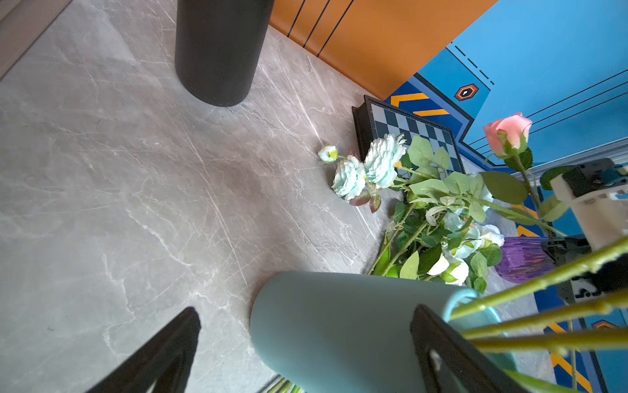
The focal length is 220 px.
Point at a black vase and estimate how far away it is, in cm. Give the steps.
Pixel: (217, 50)
Edge pixels: (175, 49), (260, 54)
Size in pixels = √((260 − 175)² + (54 − 49)²) = 85 px
Actual size ≈ 10.0 cm
Depth = focal length × actual size ÷ size in pixels = 220 × 10.0 ÷ 85 = 25.9 cm
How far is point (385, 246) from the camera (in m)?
0.374
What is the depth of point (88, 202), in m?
0.215
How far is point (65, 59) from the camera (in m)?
0.240
